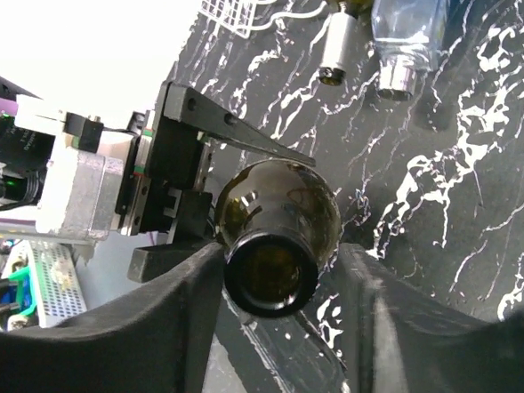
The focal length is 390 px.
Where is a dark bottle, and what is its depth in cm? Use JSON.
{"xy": [284, 258], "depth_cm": 12.3}
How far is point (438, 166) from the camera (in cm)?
36.1
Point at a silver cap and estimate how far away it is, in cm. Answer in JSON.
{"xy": [397, 83], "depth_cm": 34.5}
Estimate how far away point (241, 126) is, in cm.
27.0
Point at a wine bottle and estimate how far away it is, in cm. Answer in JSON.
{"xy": [347, 7], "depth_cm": 40.4}
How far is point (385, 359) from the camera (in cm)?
7.2
